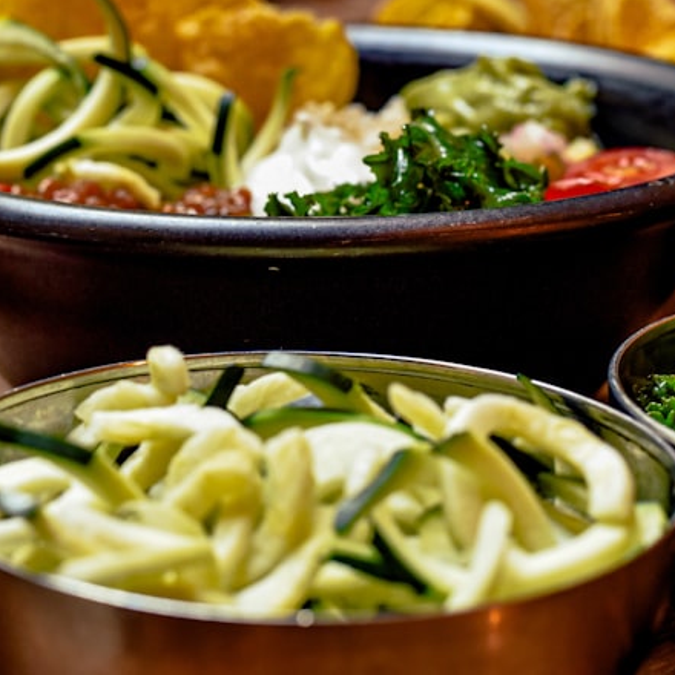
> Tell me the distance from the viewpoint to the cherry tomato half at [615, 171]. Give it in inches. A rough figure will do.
26
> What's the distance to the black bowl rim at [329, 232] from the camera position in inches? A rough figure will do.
21
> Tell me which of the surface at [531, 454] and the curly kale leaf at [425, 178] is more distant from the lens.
curly kale leaf at [425, 178]
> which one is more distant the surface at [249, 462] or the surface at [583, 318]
surface at [583, 318]
